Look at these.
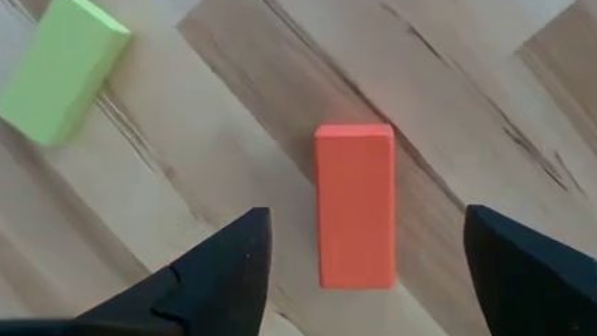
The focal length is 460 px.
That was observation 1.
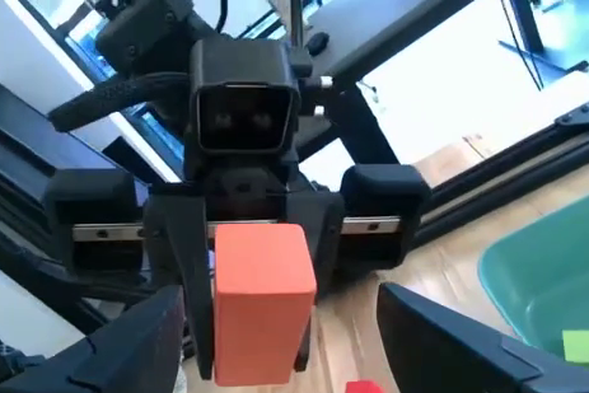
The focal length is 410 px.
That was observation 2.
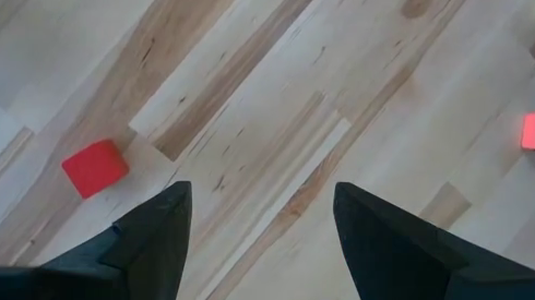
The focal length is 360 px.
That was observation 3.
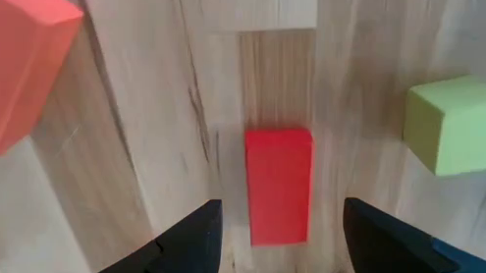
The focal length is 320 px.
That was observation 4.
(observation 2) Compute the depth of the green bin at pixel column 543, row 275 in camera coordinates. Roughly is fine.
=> Approximately 15 in.
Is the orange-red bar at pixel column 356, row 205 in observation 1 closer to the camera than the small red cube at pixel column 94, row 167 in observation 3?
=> Yes.
